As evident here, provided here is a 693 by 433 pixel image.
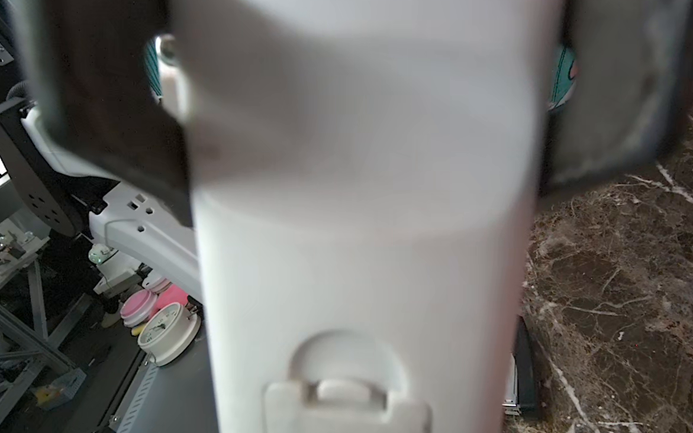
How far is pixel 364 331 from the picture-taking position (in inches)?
2.43

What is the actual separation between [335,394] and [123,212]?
14.26 inches

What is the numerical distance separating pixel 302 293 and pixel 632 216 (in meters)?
0.526

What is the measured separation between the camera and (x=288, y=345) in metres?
0.063

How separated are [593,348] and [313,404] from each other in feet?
1.306

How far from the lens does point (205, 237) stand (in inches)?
2.47

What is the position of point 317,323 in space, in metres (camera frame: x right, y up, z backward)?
(-0.005, -0.016, -0.062)

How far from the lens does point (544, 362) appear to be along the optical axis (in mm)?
383

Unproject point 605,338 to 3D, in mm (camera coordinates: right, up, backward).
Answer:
(247, -109, -372)

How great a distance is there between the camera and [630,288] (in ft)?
1.298

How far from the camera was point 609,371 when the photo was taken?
0.347 meters

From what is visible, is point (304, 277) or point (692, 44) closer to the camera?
point (692, 44)

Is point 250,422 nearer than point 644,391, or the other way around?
point 250,422

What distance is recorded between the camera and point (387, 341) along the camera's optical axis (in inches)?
2.43

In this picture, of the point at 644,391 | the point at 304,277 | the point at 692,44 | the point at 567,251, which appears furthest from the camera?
the point at 567,251

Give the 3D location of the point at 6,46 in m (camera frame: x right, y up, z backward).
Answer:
(-0.481, 0.224, -0.579)

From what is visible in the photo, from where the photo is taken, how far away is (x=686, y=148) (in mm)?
497

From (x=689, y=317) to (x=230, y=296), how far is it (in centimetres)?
43.9

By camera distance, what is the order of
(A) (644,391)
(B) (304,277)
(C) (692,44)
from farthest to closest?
1. (A) (644,391)
2. (B) (304,277)
3. (C) (692,44)

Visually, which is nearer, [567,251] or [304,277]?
[304,277]

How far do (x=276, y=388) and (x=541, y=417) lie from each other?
14.48 inches

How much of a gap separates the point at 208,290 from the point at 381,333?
1.14 inches

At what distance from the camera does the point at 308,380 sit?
2.54 inches
